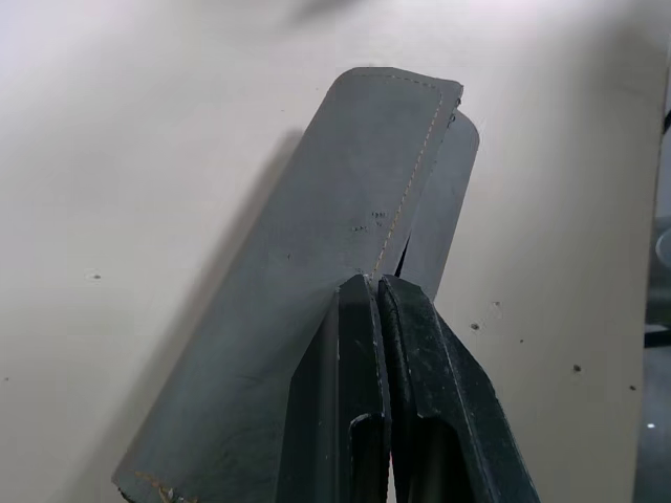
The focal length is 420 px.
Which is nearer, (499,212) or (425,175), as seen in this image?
(425,175)

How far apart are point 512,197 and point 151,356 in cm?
14.0

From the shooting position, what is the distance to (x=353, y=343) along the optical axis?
68 mm

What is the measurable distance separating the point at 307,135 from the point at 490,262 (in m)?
0.076

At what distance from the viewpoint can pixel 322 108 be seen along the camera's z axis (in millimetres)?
137

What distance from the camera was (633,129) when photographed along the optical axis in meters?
0.186

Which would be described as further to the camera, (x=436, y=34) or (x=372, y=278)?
(x=436, y=34)

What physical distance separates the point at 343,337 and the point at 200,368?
44 millimetres

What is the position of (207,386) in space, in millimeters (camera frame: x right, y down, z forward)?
(-29, 30, 92)

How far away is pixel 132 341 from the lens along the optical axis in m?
0.125

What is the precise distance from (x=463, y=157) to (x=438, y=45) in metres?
0.100

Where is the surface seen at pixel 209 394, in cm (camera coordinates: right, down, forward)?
(-2.8, 3.1, 9.1)

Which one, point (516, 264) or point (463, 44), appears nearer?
point (516, 264)

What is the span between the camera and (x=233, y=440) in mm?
84

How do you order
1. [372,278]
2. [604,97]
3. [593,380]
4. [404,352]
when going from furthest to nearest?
[604,97] > [593,380] > [372,278] > [404,352]

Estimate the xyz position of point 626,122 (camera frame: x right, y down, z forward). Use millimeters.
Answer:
(134, -62, 188)

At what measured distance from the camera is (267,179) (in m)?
0.158

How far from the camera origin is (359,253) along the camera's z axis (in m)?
0.107

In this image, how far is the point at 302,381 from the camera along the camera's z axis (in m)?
0.064

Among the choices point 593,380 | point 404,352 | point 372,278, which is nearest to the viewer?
point 404,352

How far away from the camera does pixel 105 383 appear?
0.388ft

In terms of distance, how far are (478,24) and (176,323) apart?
209 mm

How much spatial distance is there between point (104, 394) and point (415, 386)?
0.098 meters
